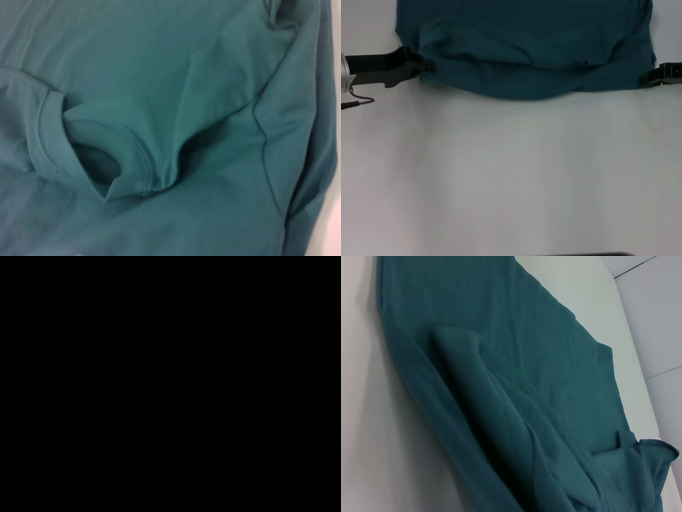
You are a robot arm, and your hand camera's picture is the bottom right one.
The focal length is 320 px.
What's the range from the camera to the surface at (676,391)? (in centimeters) 88.3
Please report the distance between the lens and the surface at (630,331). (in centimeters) 102.1
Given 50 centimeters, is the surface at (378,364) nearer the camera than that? yes
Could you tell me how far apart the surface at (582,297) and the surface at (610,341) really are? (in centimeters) 13.6
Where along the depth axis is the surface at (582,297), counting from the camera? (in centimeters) 69.2
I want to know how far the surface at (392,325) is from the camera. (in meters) 0.233
